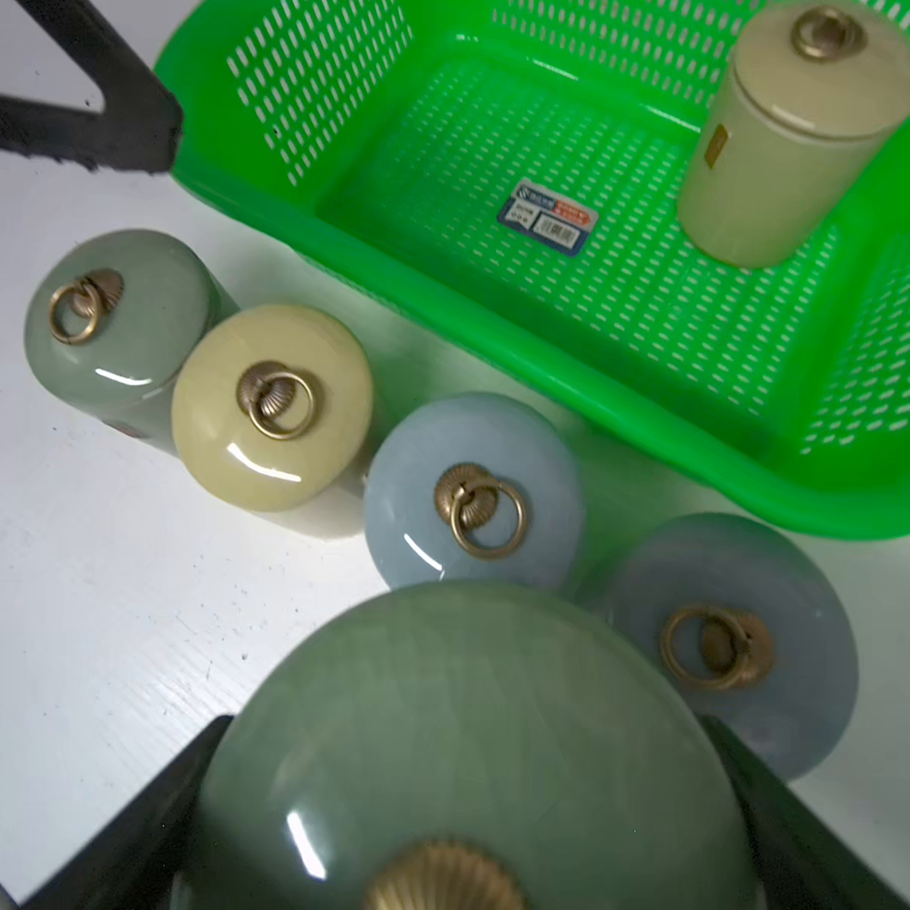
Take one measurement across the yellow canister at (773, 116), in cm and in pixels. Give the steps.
True size ≈ 7.7 cm
Edges: (726, 77), (853, 183)
Size in pixels = √((853 − 726)² + (183 − 77)²) = 165 px
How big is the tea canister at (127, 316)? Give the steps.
True size ≈ 7.8 cm
Edges: (87, 412), (163, 234)
Size in pixels = √((163 − 87)² + (412 − 234)²) = 194 px
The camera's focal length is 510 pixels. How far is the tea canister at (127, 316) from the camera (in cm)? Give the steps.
Depth = focal length × true size / size in pixels = 510 × 7.8 / 194 = 20.5 cm
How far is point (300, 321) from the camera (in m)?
0.200
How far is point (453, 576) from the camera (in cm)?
16.9
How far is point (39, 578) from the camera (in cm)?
27.0
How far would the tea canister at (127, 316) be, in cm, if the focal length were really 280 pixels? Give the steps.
Depth = focal length × true size / size in pixels = 280 × 7.8 / 194 = 11.3 cm
